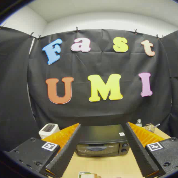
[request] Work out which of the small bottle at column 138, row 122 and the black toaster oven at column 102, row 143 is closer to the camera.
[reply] It's the black toaster oven.
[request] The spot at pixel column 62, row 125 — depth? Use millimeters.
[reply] About 896 millimeters.
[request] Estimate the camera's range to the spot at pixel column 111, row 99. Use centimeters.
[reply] Close to 90.1 centimeters.
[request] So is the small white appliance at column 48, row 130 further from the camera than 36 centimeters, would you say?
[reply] Yes.
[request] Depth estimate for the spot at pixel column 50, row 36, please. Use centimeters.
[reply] I'd estimate 100.4 centimeters.
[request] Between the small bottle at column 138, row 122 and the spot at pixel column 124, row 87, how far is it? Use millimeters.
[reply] 461 millimeters or so.
